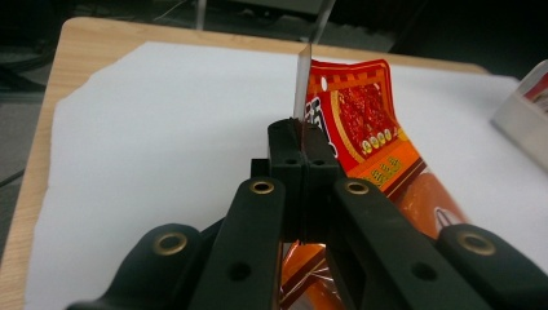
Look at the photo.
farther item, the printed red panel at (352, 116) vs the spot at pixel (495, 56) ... The spot at pixel (495, 56)
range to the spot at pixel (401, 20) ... 246cm
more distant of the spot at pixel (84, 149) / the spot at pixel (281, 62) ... The spot at pixel (281, 62)
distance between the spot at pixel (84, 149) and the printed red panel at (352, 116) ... 18cm
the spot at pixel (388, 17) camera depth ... 241cm
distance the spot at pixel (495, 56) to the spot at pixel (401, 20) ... 154cm
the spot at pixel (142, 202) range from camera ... 18cm
